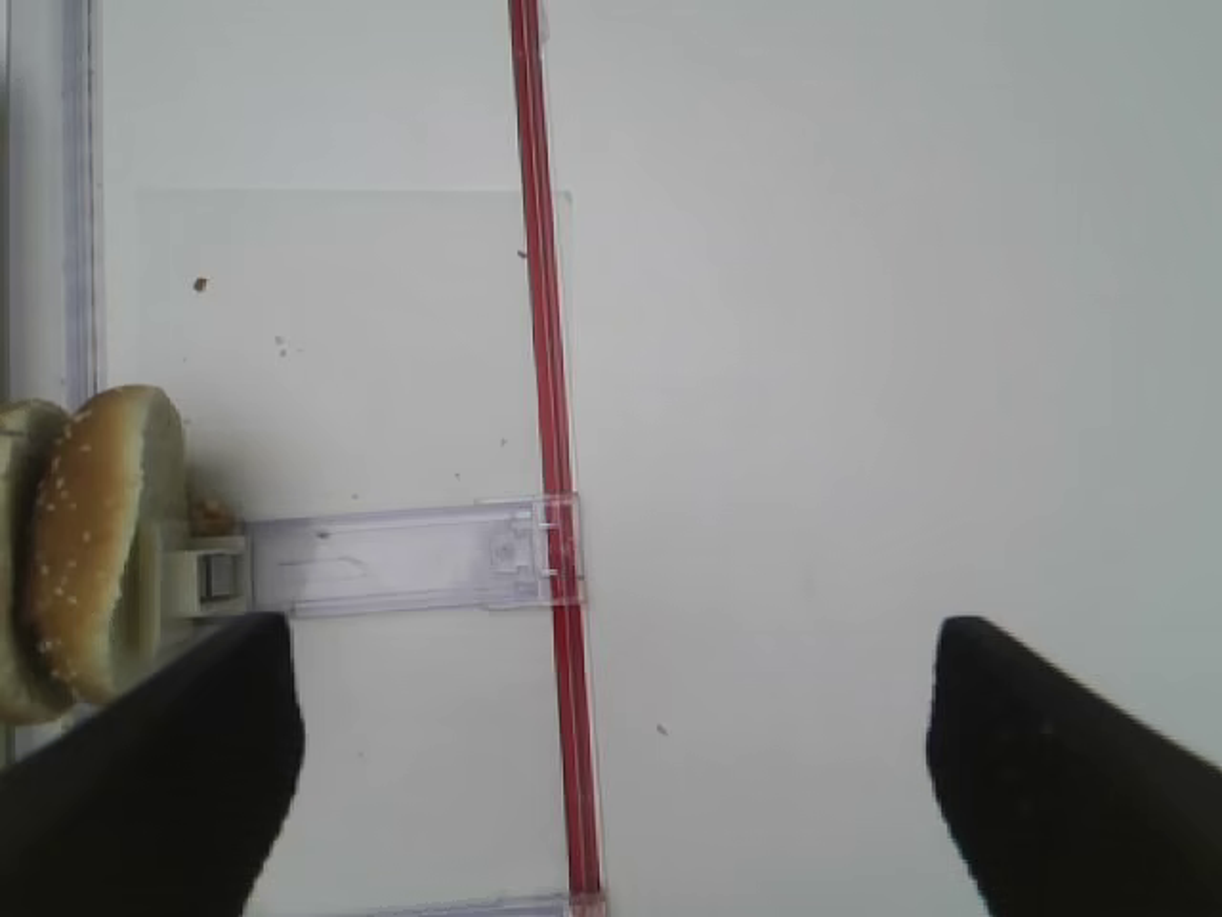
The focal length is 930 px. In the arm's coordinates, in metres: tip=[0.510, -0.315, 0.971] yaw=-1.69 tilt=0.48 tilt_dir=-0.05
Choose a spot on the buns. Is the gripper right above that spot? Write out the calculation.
Buns: pixel (96, 537)
Going straight down, the gripper lands at: (629, 581)
Error right in the picture ≈ -0.136 m
Error up in the picture ≈ 0.017 m
Picture right, in the arm's axes = (cos(yaw), sin(yaw)) = (cos(-1.69), sin(-1.69)) = (-0.119, -0.993)
Picture up, in the arm's axes = (-sin(yaw), cos(yaw)) = (0.993, -0.119)
Move = error right * picture right + error up * picture up = -0.136 * (-0.119, -0.993) + 0.017 * (0.993, -0.119) = (0.033, 0.133) m
Goal = tip + move = (0.510, -0.315) + (0.033, 0.133) = (0.543, -0.182) m
Distance to move = sqrt(0.033^2 + 0.133^2) = 0.137 m
Lined up (within 0.02 m)? 0.137 >= 0.02, so no
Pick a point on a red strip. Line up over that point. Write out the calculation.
Red strip: pixel (556, 575)
Going straight down, the gripper lands at: (629, 581)
Error right in the picture ≈ -0.025 m
Error up in the picture ≈ 0.002 m
Picture right, in the arm's axes = (cos(yaw), sin(yaw)) = (cos(-1.69), sin(-1.69)) = (-0.119, -0.993)
Picture up, in the arm's axes = (-sin(yaw), cos(yaw)) = (0.993, -0.119)
Move = error right * picture right + error up * picture up = -0.025 * (-0.119, -0.993) + 0.002 * (0.993, -0.119) = (0.005, 0.025) m
Goal = tip + move = (0.510, -0.315) + (0.005, 0.025) = (0.515, -0.290) m
Distance to move = sqrt(0.005^2 + 0.025^2) = 0.025 m
Lined up to begin with (within 0.02 m)? 0.025 >= 0.02, so no
